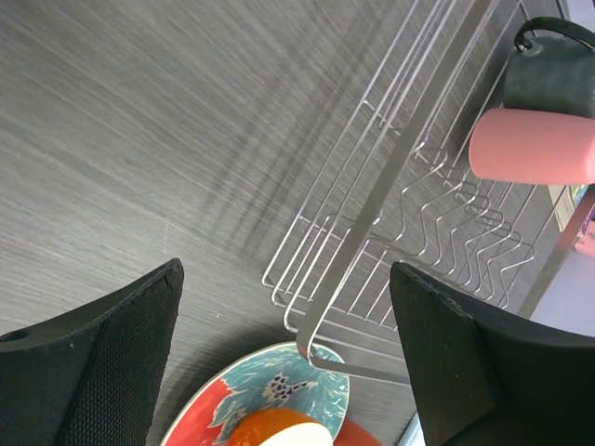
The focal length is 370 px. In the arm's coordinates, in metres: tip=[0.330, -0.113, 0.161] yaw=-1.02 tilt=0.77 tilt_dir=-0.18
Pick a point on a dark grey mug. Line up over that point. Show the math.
Dark grey mug: at (550, 72)
Going straight down, the gripper lands at: (181, 194)
Gap right in the image: about 0.341 m
Gap up in the image: about 0.093 m
Image right, in the arm's axes = (cos(yaw), sin(yaw)) = (cos(-1.02), sin(-1.02)) = (0.523, -0.852)
Image up, in the arm's axes = (-sin(yaw), cos(yaw)) = (0.852, 0.523)
Move = gap right * image right + gap up * image up = 0.341 * (0.523, -0.852) + 0.093 * (0.852, 0.523) = (0.258, -0.242) m
Goal = tip + move = (0.330, -0.113) + (0.258, -0.242) = (0.588, -0.355) m
Length of the move = sqrt(0.258^2 + (-0.242)^2) = 0.354 m
Lined up to begin with (within 0.02 m)? 0.354 >= 0.02, so no
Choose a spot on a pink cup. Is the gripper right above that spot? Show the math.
Pink cup: at (517, 146)
Going straight down, the gripper lands at: (181, 194)
Gap right in the image: about 0.299 m
Gap up in the image: about 0.025 m
Image right, in the arm's axes = (cos(yaw), sin(yaw)) = (cos(-1.02), sin(-1.02)) = (0.523, -0.852)
Image up, in the arm's axes = (-sin(yaw), cos(yaw)) = (0.852, 0.523)
Move = gap right * image right + gap up * image up = 0.299 * (0.523, -0.852) + 0.025 * (0.852, 0.523) = (0.178, -0.242) m
Goal = tip + move = (0.330, -0.113) + (0.178, -0.242) = (0.508, -0.355) m
Length of the move = sqrt(0.178^2 + (-0.242)^2) = 0.300 m
Lined up (within 0.02 m)? 0.300 >= 0.02, so no
